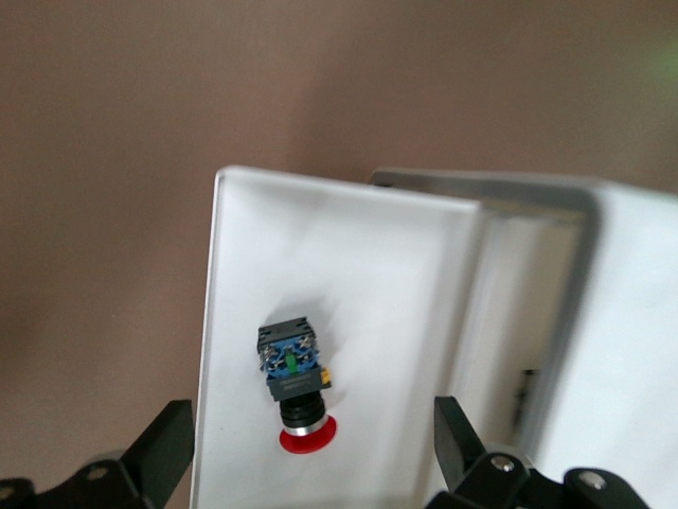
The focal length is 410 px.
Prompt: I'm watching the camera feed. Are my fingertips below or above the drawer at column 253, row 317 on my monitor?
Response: The fingertips appear below the drawer at column 253, row 317 in the image.

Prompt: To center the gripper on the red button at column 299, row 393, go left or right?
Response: Left, I think.

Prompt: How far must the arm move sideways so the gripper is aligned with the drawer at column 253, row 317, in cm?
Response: 4cm left.

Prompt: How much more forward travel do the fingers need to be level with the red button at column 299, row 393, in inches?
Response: The red button at column 299, row 393 is 3in ahead.

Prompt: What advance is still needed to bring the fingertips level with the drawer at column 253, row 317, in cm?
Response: Roughly 9cm.

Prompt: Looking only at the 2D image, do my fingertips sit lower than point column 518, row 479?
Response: No.

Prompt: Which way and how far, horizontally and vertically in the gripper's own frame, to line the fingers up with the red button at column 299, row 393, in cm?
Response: The gripper should go 1cm left and 3cm down.

